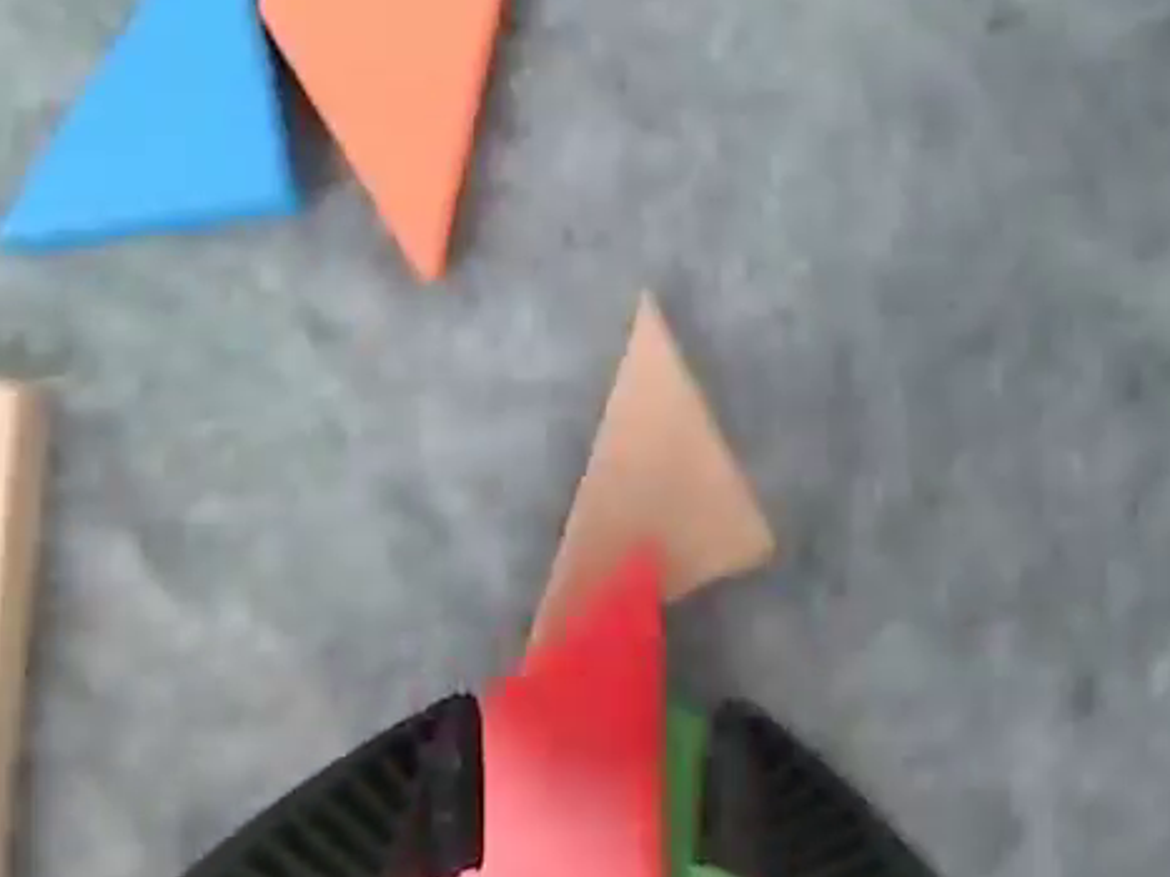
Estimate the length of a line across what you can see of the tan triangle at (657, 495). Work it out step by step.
Physical size ≈ 2.4 cm
Edges: (584, 471), (770, 532)
Apparent size = √((770 - 584)² + (532 - 471)²) = 196 px
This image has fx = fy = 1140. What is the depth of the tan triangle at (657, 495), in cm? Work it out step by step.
Distance from the camera = focal length · physical size / apparent size = 1140 · 2.4 / 196 = 14.0 cm
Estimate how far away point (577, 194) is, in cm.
14.1
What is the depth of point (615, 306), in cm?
14.3
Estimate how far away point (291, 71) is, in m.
0.139
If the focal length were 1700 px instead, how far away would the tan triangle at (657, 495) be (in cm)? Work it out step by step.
Distance from the camera = focal length · physical size / apparent size = 1700 · 2.4 / 196 = 20.8 cm
